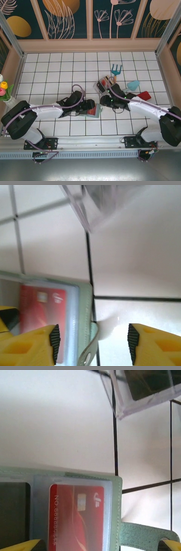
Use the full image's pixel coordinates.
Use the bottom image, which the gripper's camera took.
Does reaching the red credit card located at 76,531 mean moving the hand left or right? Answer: That's left.
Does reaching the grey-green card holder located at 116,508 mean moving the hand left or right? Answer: That's right.
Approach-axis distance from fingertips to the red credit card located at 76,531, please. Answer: Something like 2.7 centimetres.
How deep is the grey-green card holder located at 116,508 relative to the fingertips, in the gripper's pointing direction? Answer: Estimated 6.3 centimetres.
